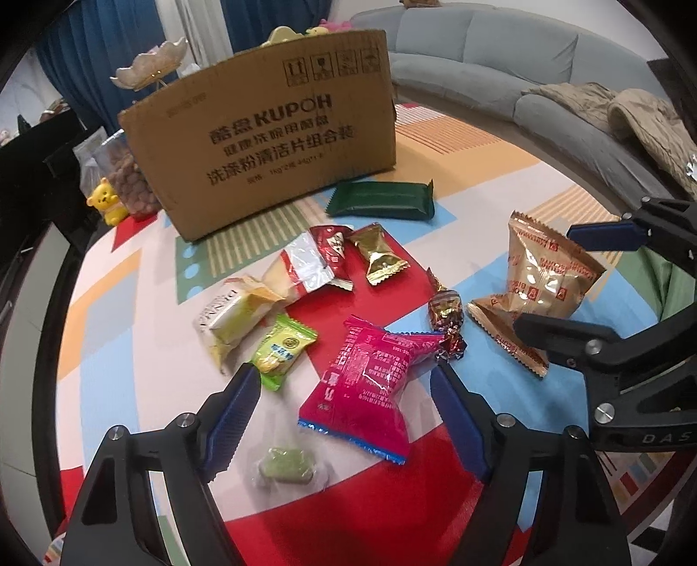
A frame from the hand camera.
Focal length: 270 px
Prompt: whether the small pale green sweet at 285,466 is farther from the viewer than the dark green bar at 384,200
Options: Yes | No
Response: No

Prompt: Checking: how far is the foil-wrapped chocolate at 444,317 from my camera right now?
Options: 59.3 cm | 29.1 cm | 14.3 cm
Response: 14.3 cm

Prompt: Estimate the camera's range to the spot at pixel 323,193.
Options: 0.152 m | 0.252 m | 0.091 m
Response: 0.252 m

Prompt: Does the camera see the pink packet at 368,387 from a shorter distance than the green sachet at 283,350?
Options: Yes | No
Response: Yes

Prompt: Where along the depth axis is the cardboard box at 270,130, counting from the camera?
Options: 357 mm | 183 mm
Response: 183 mm

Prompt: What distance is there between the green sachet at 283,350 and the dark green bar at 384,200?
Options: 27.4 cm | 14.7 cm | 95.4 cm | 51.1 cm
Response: 14.7 cm

